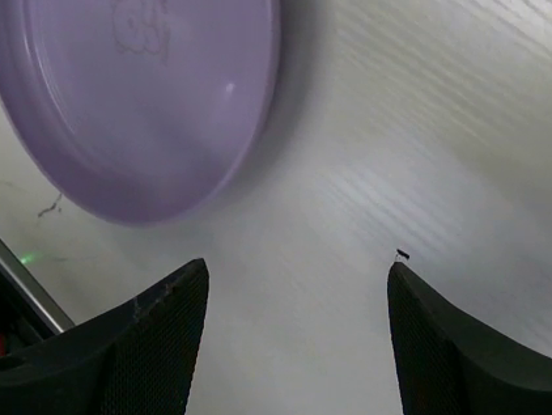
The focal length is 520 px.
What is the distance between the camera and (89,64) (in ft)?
0.970

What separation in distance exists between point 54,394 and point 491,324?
181 mm

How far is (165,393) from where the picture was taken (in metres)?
0.111

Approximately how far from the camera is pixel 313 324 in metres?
0.255

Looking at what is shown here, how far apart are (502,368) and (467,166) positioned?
0.134 meters

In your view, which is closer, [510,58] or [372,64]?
[510,58]

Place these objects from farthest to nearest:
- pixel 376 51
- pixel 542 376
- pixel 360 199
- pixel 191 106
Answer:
pixel 191 106
pixel 360 199
pixel 376 51
pixel 542 376

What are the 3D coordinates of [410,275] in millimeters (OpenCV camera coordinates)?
(34, 17, 127)

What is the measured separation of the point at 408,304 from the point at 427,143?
0.105 meters

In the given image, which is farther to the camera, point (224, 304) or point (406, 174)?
point (224, 304)

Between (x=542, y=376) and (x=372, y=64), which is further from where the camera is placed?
(x=372, y=64)

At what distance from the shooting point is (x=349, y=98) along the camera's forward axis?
8.39 inches

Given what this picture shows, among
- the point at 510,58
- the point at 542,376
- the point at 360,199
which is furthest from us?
the point at 360,199

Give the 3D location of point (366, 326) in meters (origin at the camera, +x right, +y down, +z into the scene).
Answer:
(0.043, 0.056, 0.238)

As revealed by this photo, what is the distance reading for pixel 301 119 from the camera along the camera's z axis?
229mm

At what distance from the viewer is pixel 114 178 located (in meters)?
0.304

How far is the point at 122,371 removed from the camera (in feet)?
0.289

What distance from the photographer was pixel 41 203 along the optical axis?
1.181 feet

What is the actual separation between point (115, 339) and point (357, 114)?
0.494ft

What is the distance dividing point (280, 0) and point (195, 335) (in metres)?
0.149

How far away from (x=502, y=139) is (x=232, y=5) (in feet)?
0.434

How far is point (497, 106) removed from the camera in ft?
0.594

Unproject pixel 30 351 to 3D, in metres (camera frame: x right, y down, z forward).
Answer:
(-0.040, 0.023, 0.087)
